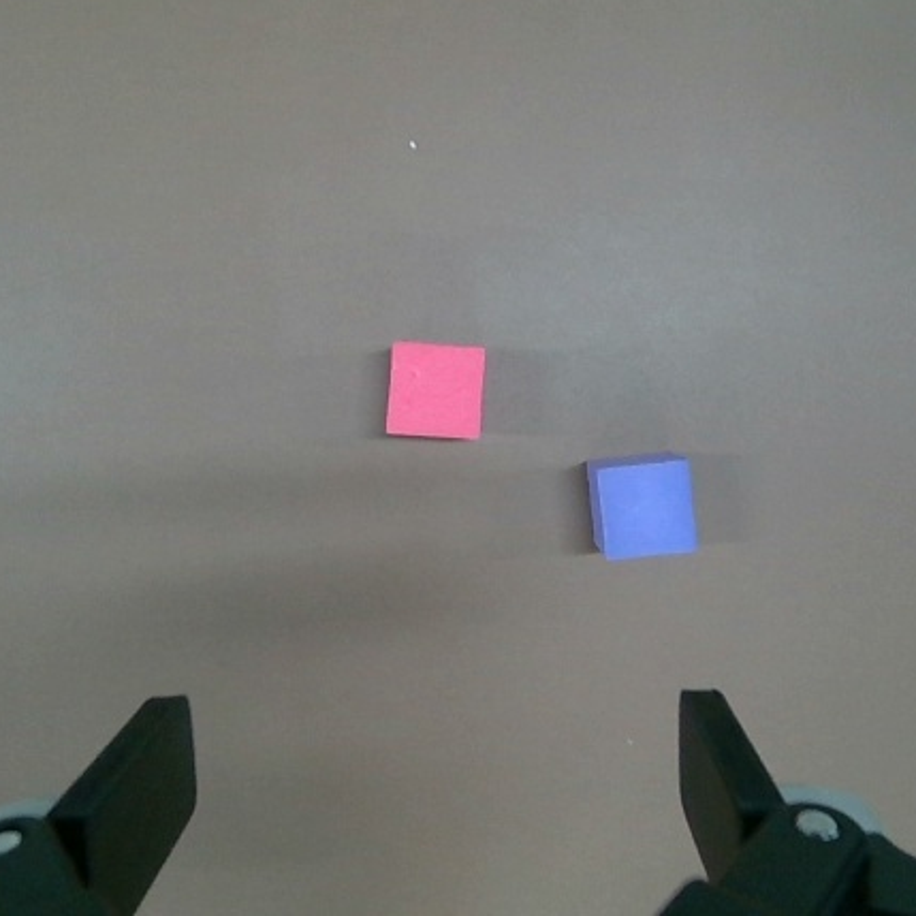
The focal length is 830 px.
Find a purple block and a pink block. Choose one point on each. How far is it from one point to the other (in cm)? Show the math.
Purple block: pixel (641, 494), depth ≈ 52.8 cm
Pink block: pixel (436, 376), depth ≈ 52.5 cm
Difference in the image plane ≈ 15.0 cm
Depth difference = 52.8 - 52.5 = 0.3 cm
Distance = √(difference in the image plane² + depth difference²) = √(15.0² + 0.3²) = 15.0 cm
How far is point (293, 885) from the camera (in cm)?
59.5
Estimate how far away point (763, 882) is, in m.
0.093
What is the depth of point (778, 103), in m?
0.579
